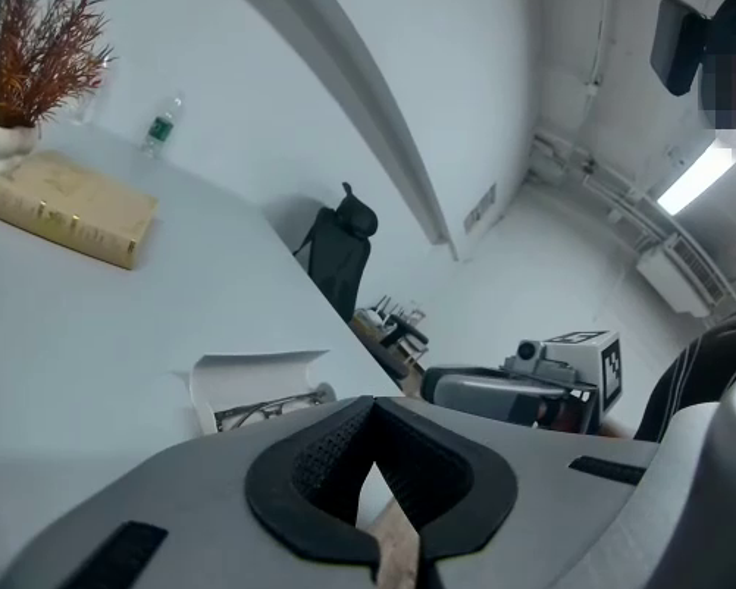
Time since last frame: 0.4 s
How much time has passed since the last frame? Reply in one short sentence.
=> It has been 0.4 s since the last frame.
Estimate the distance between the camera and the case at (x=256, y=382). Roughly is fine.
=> 0.23 m
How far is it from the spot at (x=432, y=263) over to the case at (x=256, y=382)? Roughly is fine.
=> 2.41 m
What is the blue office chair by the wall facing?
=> The chair is black, not blue.
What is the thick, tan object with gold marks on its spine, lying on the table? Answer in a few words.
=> A thick hardcover book
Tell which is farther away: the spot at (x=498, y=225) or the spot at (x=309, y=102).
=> the spot at (x=498, y=225)
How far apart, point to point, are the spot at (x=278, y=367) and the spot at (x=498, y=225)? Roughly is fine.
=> 3.09 m
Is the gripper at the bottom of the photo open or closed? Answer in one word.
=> Closed
